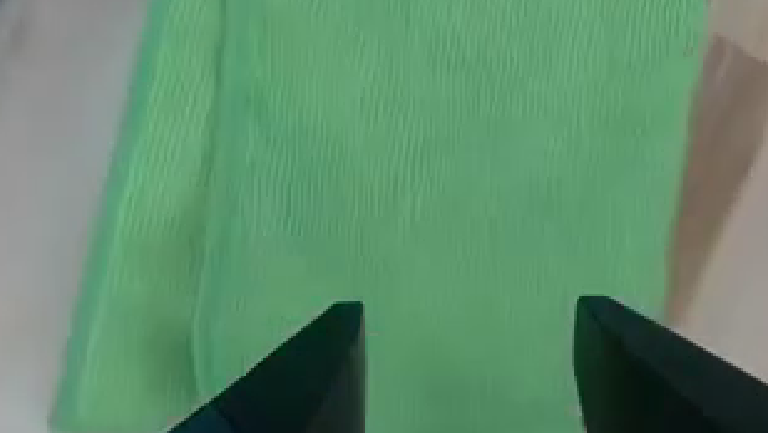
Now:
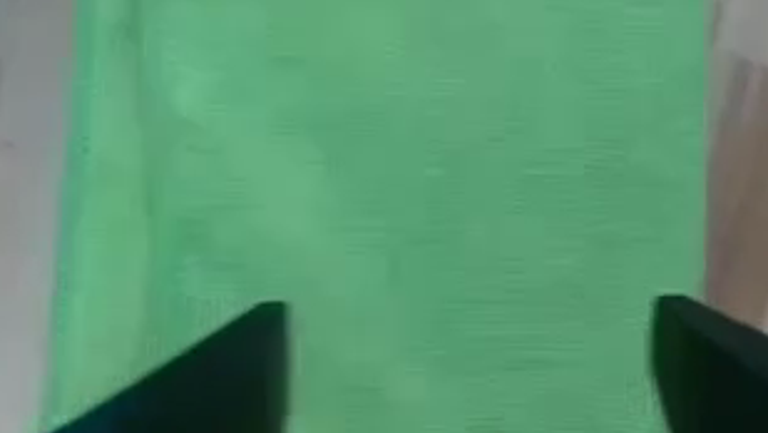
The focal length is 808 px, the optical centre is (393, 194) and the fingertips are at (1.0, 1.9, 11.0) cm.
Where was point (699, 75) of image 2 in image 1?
[689, 54]
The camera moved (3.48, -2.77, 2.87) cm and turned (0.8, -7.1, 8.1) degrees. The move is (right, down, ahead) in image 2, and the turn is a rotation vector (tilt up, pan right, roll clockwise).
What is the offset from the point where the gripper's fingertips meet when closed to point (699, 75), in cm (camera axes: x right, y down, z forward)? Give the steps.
Match in image 1: (689, 54)
Lens distortion: small
Corrected for the turn = (689, 54) rotated by (-0.8, 7.1, -8.1) degrees = (784, 9)
Disparity in x = 784 - 699 = 85 px
Pixels from centre = 784 - 393 = 391 px
Depth = (focal length × move right - pixels from centre × move ahead) / disparity = (808 × 3.48 - 391 × 2.87) / 85 = (2811.84 - 1122.17) / 85 = 1689.67 / 85 = 19.9 cm
Right of the camera = (x - centre x) × depth / focal length = (699 - 393) × 19.9 / 808 = 7.5 cm
Down from the camera = (y - centre y) × depth / focal length = (75 - 194) × 19.9 / 808 = -2.9 cm
From the fingertips = (right, down, depth) - fingertips = (7.5, -2.9, 19.9) - (1.0, 1.9, 11.0) = (6.5, -4.8, 8.9) cm
Between the fingers? no
